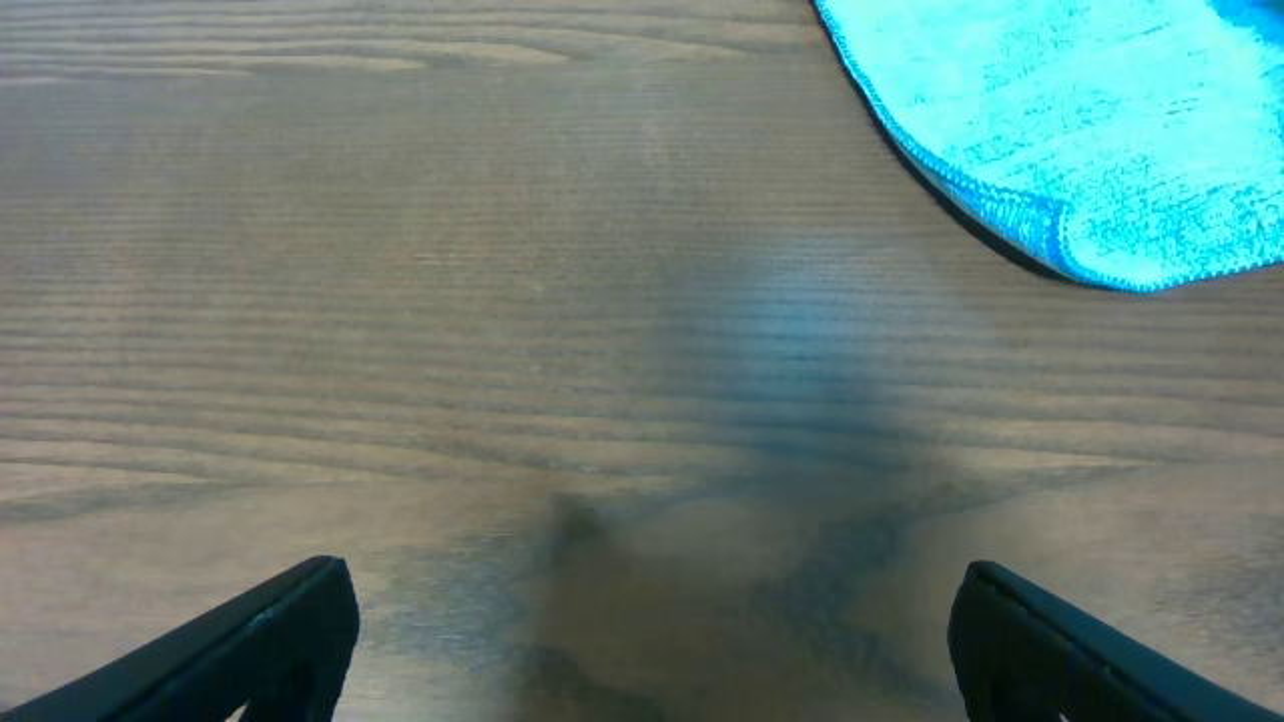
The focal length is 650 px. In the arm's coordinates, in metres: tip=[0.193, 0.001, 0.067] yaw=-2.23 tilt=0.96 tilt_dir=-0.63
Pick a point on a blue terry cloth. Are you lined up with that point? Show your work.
Blue terry cloth: at (1080, 113)
Spot straight below the gripper: (654, 646)
Error right in the image ~ 0.151 m
Error up in the image ~ 0.173 m
Image right, in the arm's axes = (cos(yaw), sin(yaw)) = (cos(-2.23), sin(-2.23)) = (-0.612, -0.790)
Image up, in the arm's axes = (-sin(yaw), cos(yaw)) = (0.790, -0.612)
Move = error right * image right + error up * image up = 0.151 * (-0.612, -0.790) + 0.173 * (0.790, -0.612) = (0.044, -0.225) m
New position = tip + move = (0.193, 0.001) + (0.044, -0.225) = (0.237, -0.224) m
Length of the move = sqrt(0.044**2 + (-0.225)**2) = 0.229 m
Lined up (within 0.02 m)? 0.229 >= 0.02, so no
